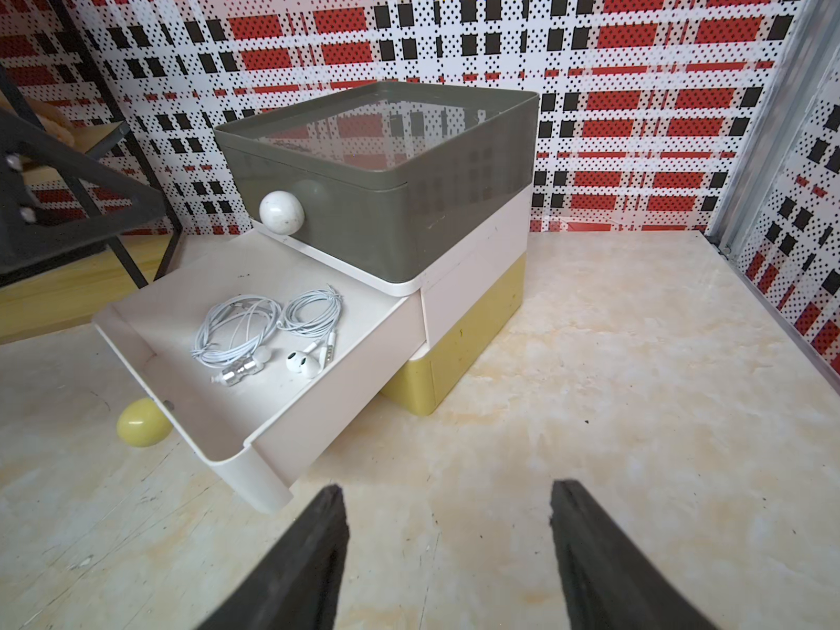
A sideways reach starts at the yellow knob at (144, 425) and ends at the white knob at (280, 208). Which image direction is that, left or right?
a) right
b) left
a

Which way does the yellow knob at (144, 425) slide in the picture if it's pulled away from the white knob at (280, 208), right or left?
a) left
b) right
a

